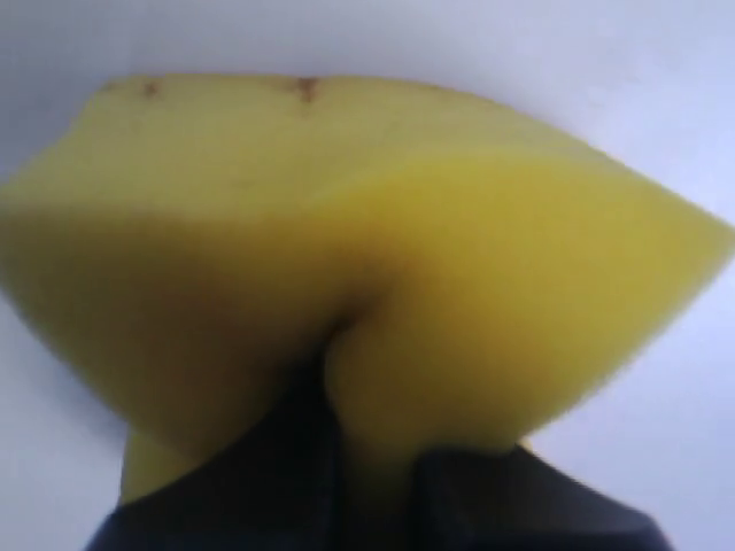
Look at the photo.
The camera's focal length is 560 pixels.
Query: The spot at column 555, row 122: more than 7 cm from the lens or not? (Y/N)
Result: Y
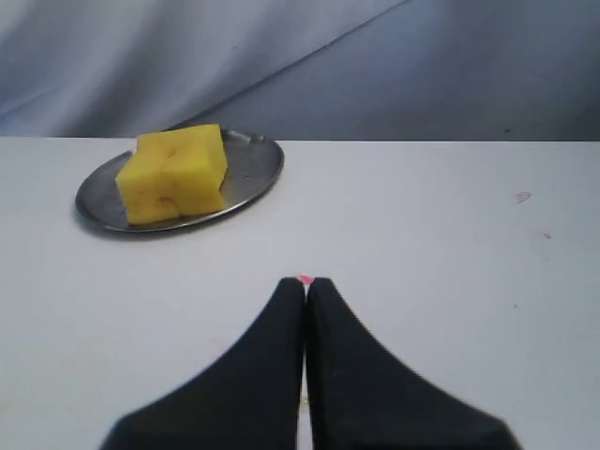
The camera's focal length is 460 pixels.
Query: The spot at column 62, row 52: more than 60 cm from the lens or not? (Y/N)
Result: Y
